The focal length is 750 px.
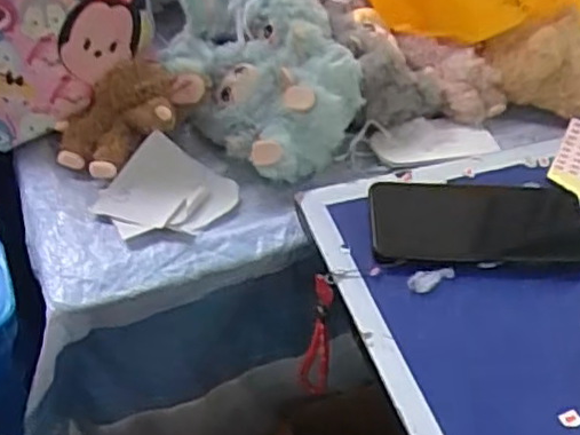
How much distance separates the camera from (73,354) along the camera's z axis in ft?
1.958

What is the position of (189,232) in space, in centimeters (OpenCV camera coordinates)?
(-7.8, 1.2, 58.4)

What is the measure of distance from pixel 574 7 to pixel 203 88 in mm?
393

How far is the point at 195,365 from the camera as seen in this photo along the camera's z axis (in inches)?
24.71

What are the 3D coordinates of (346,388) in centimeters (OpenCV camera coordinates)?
(5.7, 17.4, 75.7)

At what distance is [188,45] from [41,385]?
0.348 meters

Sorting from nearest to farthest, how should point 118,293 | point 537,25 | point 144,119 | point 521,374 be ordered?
1. point 521,374
2. point 118,293
3. point 144,119
4. point 537,25

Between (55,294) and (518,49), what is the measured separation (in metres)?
0.465

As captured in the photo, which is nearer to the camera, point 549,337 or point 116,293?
point 549,337

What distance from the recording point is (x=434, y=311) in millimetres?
517

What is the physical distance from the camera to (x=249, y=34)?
0.684 m

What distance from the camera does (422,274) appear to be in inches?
20.72

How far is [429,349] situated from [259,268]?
156 millimetres

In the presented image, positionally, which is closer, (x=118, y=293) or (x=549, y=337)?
(x=549, y=337)

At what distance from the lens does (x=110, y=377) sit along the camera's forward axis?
0.616 m

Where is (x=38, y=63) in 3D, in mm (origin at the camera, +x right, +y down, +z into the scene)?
(-200, -122, 603)

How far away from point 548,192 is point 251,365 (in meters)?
0.292

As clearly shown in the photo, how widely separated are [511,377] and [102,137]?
374 mm

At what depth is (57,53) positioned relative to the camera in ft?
1.974

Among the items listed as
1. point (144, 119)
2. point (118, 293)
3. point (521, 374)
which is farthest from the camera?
point (144, 119)

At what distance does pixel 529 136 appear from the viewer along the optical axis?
0.686 m

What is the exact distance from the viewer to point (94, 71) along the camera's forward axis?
2.098ft

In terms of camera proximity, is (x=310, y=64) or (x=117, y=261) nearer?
(x=117, y=261)
